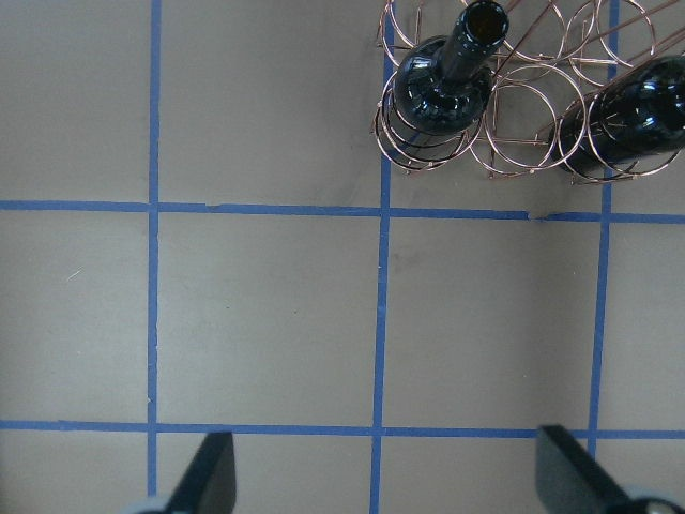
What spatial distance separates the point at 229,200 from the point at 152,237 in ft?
0.30

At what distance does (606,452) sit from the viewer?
1.811 feet

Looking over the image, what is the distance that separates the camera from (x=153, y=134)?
0.52 m

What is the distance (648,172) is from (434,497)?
40.1cm

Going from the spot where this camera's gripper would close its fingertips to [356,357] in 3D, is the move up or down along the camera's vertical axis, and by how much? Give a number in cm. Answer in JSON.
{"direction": "down", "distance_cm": 5.3}

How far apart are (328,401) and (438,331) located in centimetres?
14.3

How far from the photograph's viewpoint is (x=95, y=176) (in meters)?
0.52

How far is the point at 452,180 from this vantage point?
0.53m

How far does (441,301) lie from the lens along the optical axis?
0.54 metres

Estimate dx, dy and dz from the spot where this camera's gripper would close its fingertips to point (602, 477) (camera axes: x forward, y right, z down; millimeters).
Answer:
(-45, 48, -8)

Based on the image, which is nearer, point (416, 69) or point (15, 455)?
point (416, 69)

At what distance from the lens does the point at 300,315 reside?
53.5 centimetres

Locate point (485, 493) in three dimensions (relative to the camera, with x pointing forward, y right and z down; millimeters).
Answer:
(552, 153, 268)

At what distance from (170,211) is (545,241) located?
0.40 meters

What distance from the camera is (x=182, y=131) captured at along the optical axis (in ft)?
1.70

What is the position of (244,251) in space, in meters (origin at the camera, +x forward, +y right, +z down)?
(0.529, -0.112, -0.003)

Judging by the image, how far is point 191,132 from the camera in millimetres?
519

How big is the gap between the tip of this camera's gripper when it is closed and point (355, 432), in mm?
409

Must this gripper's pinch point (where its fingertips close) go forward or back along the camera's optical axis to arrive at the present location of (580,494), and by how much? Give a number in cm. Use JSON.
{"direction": "back", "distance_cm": 4.3}

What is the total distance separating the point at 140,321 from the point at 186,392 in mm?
91

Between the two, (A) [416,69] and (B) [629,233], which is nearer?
(A) [416,69]

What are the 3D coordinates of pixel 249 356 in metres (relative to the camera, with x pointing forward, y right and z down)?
(0.537, -0.107, 0.111)

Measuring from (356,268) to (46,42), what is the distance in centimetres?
40.0

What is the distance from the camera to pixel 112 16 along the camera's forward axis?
1.671ft
